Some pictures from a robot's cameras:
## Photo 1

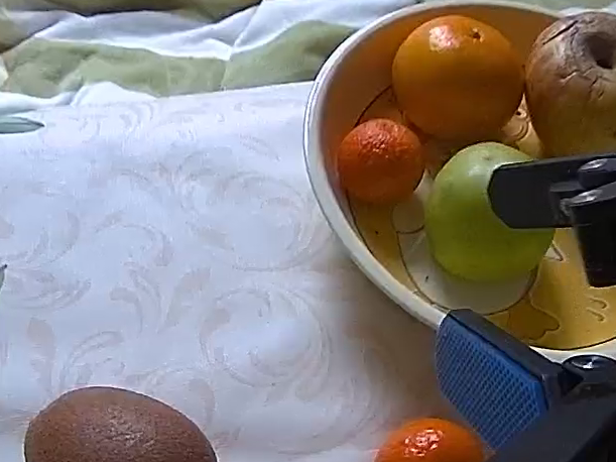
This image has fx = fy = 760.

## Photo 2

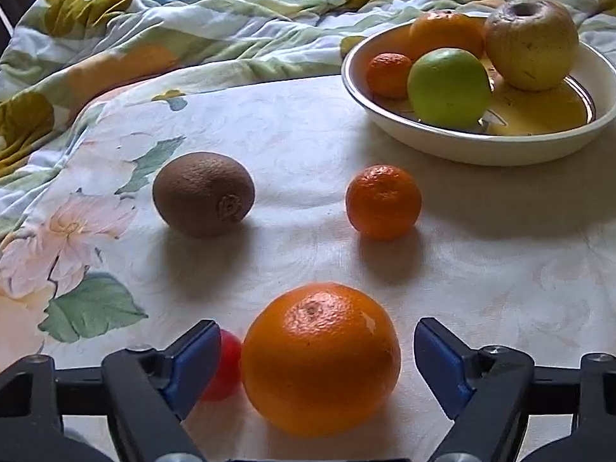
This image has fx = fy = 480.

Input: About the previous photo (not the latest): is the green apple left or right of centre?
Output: right
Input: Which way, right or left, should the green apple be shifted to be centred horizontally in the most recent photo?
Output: left
